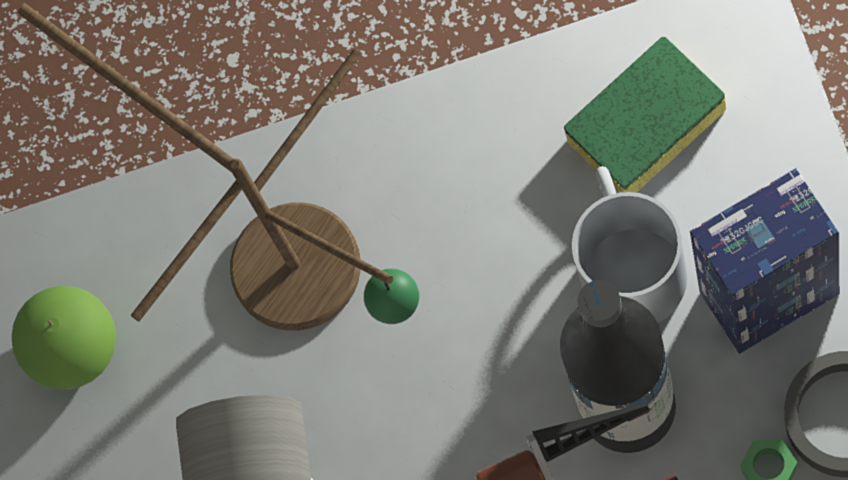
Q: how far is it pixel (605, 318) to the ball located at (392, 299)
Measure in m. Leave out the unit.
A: 0.22
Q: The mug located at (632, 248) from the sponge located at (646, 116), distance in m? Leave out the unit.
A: 0.11
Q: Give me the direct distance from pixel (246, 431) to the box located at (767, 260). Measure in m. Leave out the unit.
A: 0.44
